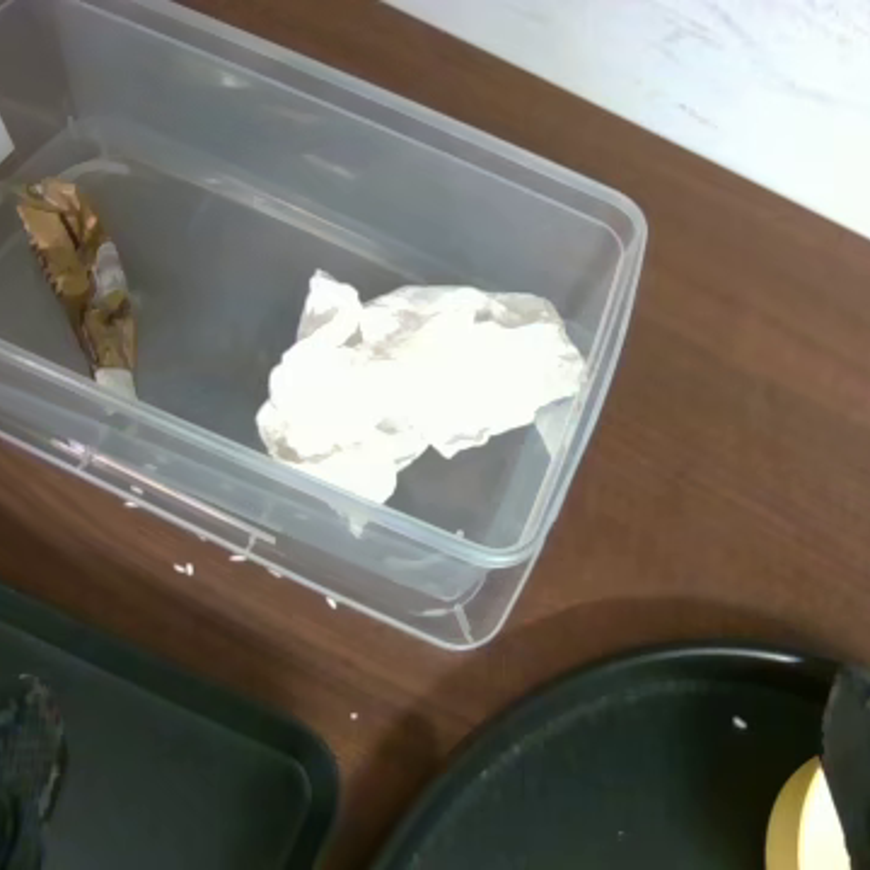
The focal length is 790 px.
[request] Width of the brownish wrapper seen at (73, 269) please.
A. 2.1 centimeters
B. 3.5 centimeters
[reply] B
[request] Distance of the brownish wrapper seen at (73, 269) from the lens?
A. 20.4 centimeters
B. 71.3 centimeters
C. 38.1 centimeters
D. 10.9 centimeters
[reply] C
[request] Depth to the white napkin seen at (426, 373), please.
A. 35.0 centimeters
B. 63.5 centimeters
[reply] A
